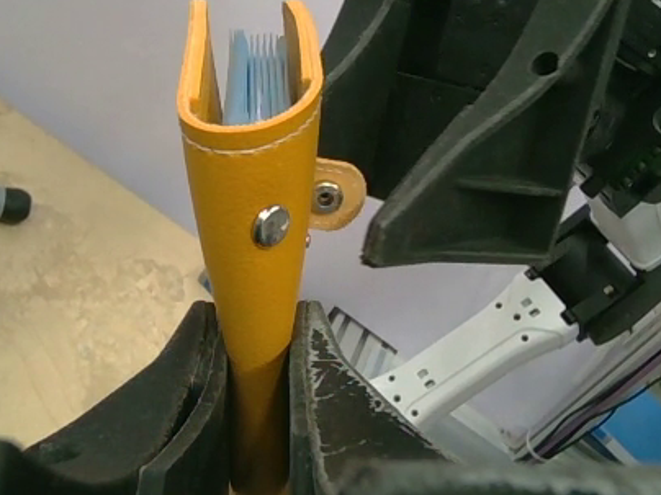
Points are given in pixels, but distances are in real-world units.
From the spot at pixel x=103, y=288, how far is the spot at pixel x=465, y=56? Answer: 60.3 centimetres.
The spot at pixel x=465, y=56: how much farther than the spot at pixel x=224, y=141? Answer: 16.1 centimetres.
Order the spot at pixel x=586, y=492 and the spot at pixel x=103, y=288 by distance to the camera: which is closest? Answer: The spot at pixel x=586, y=492.
is the spot at pixel x=306, y=363 more distant from the lens than the spot at pixel x=131, y=314 Answer: No.
depth of the spot at pixel x=334, y=276 Answer: 91.1 centimetres.
In three-dimensional space, how far apart are the spot at pixel x=334, y=276 and the spot at pixel x=306, y=363? Answer: 80.7 centimetres.
